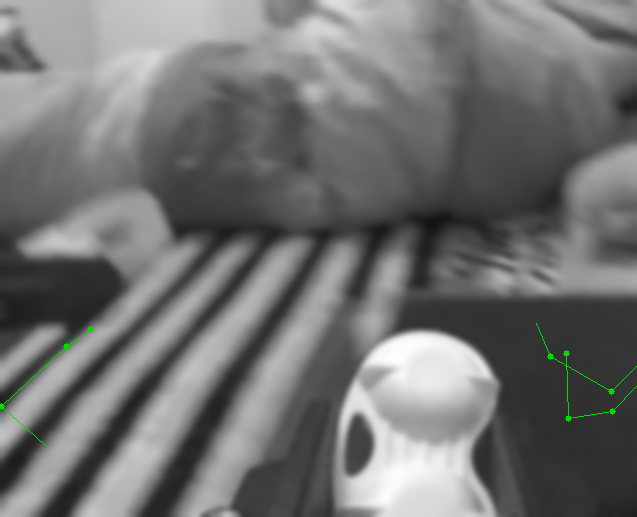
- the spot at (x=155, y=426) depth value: 42.2 centimeters
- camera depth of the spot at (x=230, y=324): 55.4 centimeters
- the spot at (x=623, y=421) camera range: 21.3 centimeters
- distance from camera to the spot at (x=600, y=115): 58.2 centimeters
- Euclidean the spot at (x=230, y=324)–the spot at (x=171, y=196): 24.7 centimeters
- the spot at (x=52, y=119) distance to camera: 71.5 centimeters
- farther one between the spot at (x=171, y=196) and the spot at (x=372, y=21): The spot at (x=171, y=196)
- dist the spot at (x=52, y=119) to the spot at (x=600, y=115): 70.7 centimeters
